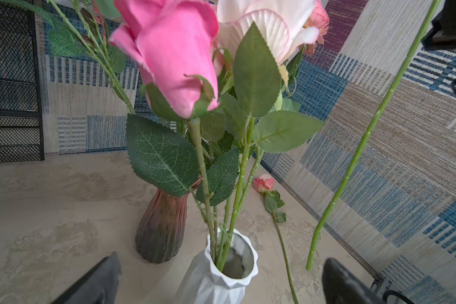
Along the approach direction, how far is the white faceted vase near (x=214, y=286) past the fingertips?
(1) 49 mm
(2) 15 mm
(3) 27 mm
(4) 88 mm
4
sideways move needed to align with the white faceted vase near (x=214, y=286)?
5 mm to the left.
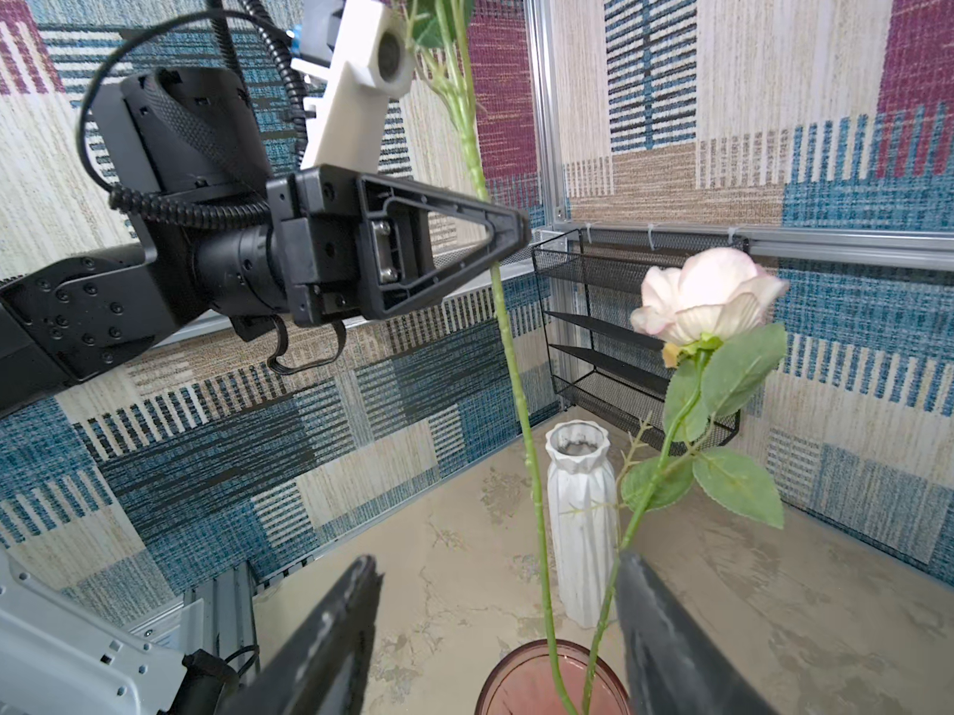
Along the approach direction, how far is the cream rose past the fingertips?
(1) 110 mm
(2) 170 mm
2
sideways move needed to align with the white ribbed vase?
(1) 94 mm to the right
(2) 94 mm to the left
1
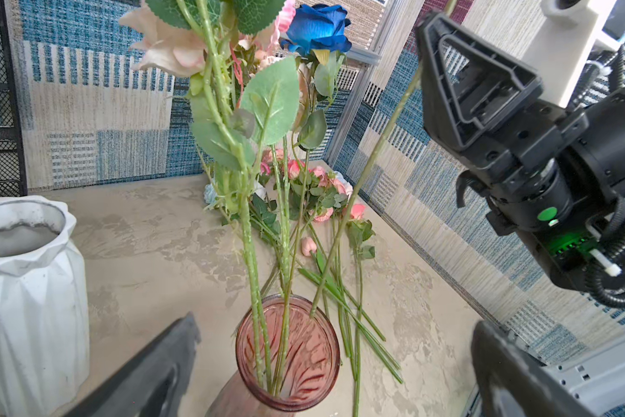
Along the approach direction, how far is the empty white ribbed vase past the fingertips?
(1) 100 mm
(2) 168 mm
1
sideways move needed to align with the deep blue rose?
12 mm to the left.
